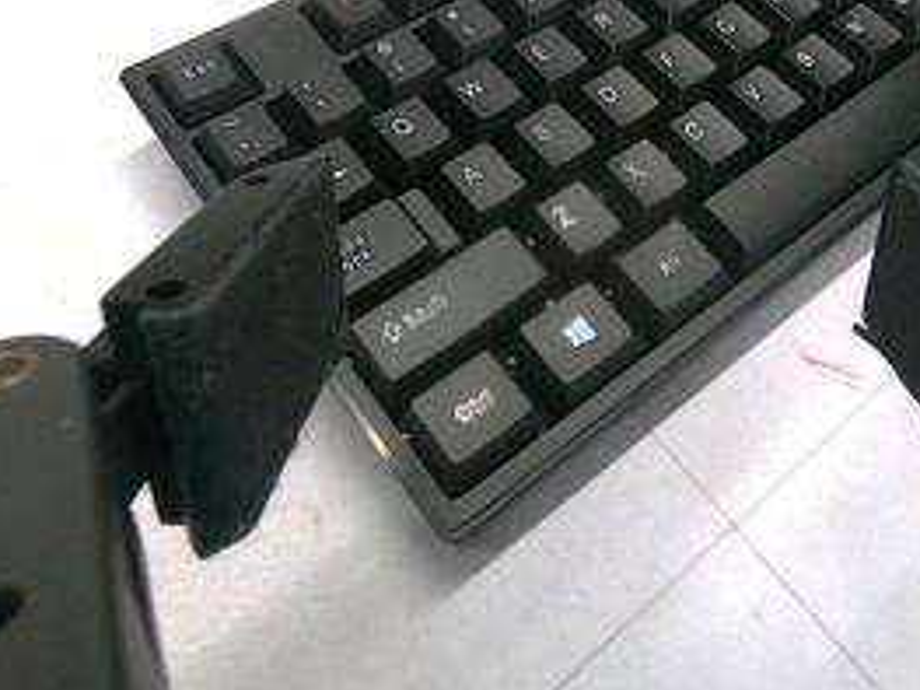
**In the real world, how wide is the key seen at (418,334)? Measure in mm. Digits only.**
17

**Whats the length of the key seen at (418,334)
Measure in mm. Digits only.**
38

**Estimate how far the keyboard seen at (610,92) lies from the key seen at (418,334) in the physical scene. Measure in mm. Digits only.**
71

